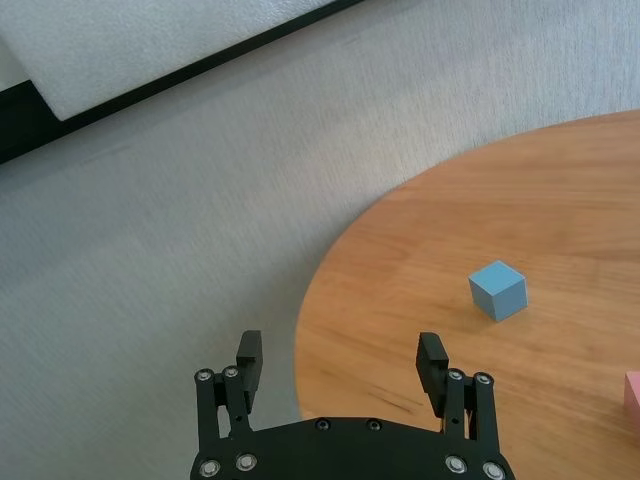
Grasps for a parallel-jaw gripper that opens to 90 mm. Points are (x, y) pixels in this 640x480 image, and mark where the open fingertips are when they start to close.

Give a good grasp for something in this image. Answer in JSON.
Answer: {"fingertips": [[464, 324], [532, 275]]}

